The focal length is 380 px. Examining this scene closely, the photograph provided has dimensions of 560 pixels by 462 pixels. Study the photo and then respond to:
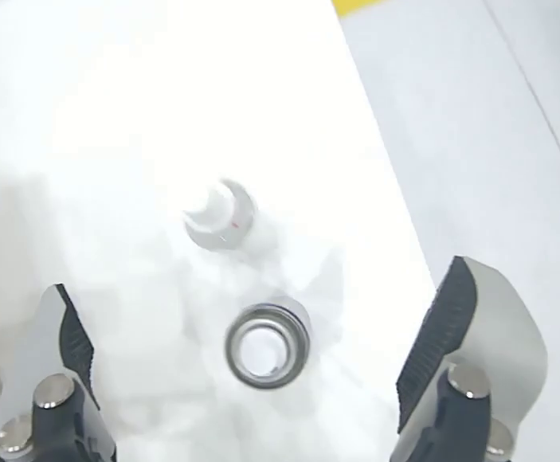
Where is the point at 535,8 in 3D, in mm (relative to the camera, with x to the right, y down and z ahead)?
(579, -503, 857)

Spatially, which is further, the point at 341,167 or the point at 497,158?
the point at 497,158

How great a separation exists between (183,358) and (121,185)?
0.143m

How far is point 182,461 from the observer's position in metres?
0.281

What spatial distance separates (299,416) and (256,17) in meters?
0.305

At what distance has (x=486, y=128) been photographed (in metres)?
0.842

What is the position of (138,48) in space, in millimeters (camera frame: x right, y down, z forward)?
(-116, -146, 311)

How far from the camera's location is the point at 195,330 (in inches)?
11.35

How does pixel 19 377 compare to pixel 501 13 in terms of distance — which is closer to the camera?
pixel 19 377

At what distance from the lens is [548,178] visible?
81.6 cm

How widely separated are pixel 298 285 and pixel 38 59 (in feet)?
0.953

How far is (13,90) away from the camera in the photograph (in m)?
0.321

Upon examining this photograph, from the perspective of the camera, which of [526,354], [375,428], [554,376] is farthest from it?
[554,376]

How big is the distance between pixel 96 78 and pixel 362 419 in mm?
335

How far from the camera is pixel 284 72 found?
0.297 meters

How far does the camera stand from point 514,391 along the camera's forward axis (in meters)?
0.079

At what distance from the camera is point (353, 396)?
0.887ft

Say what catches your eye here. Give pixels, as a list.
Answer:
- small bottle (221, 214)
- ring (268, 355)
